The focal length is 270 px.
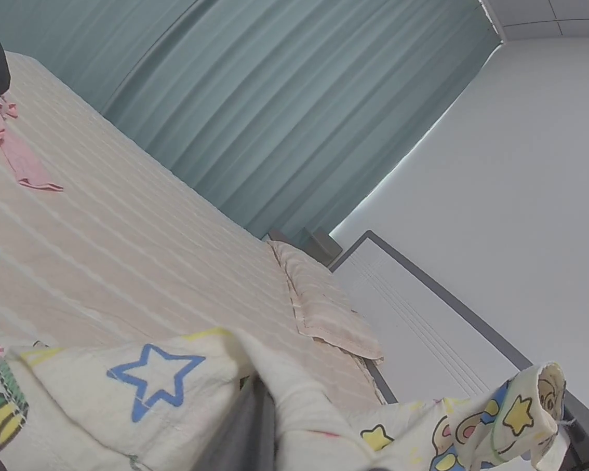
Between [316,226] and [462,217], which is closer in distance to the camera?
[462,217]

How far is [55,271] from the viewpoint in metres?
0.303

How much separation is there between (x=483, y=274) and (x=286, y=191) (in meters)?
1.170

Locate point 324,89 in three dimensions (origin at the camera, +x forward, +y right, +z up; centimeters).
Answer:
(147.0, 18.7, 86.4)

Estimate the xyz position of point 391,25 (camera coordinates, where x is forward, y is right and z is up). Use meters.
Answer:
(1.386, 0.632, 1.323)

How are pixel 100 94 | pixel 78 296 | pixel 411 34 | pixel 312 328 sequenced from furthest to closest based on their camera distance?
pixel 411 34
pixel 100 94
pixel 312 328
pixel 78 296

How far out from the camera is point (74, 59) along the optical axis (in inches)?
39.26

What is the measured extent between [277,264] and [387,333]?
58.4 centimetres

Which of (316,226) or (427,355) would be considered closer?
(427,355)

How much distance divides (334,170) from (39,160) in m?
1.551

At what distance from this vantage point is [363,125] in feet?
5.366

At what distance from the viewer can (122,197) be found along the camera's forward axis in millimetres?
629

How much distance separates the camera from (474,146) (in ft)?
4.397

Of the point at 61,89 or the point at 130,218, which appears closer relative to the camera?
the point at 130,218

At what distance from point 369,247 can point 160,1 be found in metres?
1.769

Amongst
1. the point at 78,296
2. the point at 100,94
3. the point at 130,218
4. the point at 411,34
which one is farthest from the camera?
the point at 411,34

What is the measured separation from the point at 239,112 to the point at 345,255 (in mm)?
1024

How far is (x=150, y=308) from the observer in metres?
0.418

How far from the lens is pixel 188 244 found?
2.388 ft

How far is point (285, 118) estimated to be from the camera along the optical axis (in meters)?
1.485

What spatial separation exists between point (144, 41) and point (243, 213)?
114.2 centimetres

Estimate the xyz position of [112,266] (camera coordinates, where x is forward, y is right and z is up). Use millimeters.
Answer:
(416, -322, -56)

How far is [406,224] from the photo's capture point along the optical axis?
4.620 ft
